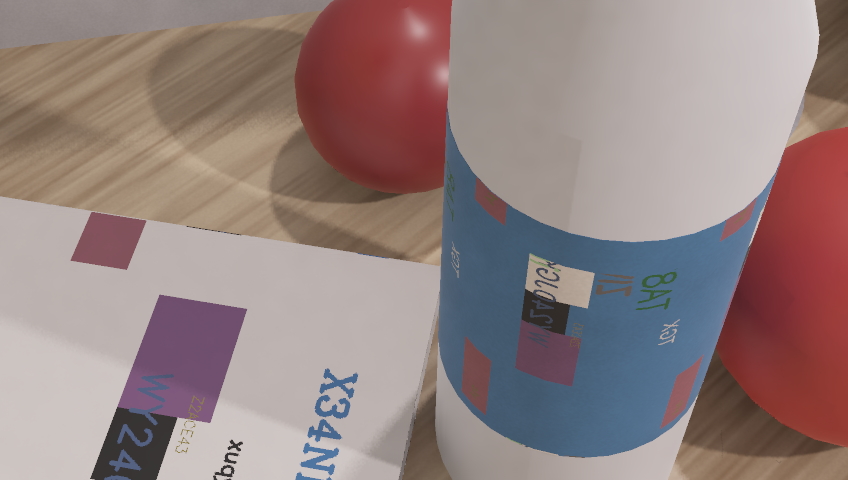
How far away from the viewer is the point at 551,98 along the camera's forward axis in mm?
197

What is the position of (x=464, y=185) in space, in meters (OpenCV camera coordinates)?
(0.007, -0.010, 0.230)

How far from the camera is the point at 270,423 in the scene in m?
0.31

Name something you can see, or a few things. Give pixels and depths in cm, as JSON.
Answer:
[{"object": "ball", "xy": [378, 91], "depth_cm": 32.6}]

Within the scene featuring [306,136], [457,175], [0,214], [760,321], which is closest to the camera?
[457,175]

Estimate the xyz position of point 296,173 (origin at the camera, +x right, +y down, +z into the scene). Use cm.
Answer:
(-3.6, -1.9, 37.3)

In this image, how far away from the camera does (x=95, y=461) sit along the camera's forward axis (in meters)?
0.31

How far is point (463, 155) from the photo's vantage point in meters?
0.23

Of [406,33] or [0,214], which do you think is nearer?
[406,33]

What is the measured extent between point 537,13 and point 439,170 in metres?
0.15

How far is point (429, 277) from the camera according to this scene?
1.116 ft

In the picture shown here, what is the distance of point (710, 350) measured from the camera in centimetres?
26.5

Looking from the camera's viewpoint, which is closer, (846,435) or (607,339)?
(607,339)

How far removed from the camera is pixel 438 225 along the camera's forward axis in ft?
1.19

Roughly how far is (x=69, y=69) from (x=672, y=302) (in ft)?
0.76

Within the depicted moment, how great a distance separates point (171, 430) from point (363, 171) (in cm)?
8.2

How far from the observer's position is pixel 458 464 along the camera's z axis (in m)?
0.31

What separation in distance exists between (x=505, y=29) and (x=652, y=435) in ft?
0.37
